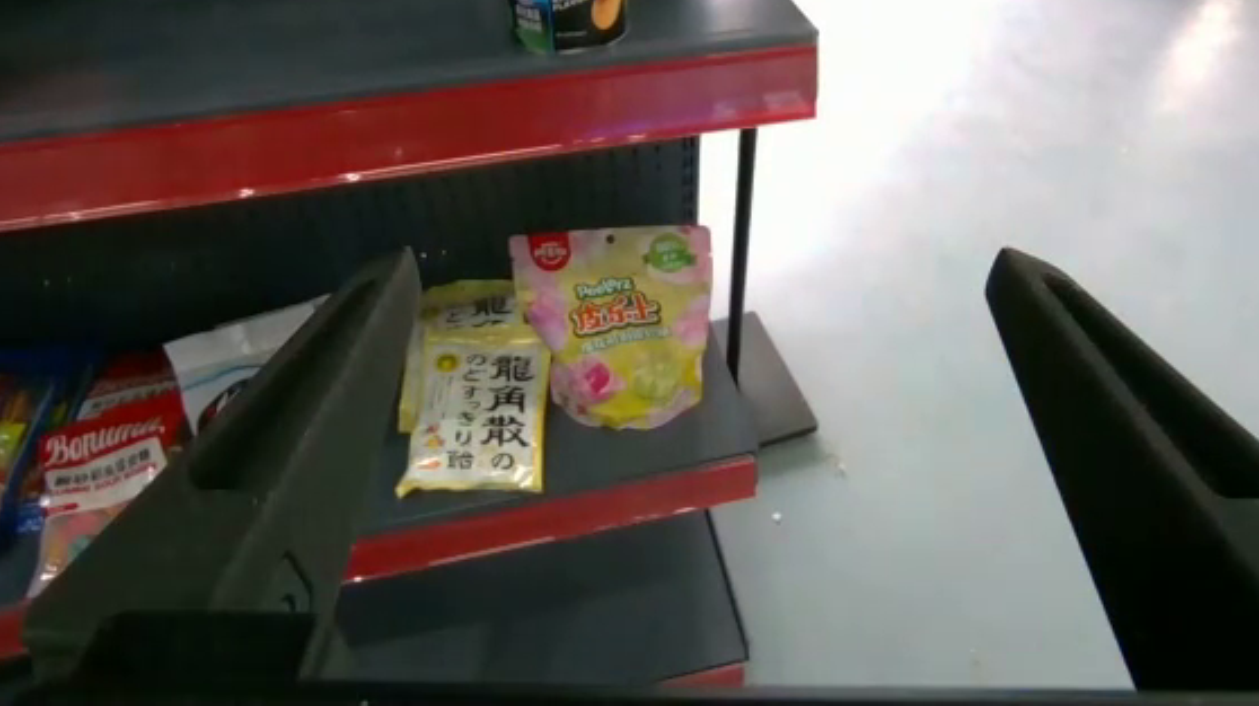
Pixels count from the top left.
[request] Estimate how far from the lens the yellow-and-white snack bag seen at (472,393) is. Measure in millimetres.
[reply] 735
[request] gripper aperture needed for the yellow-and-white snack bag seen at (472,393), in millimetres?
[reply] 118
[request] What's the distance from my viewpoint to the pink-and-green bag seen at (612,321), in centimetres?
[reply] 66.8
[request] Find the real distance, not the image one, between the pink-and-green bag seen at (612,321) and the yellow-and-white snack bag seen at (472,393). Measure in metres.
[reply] 0.173
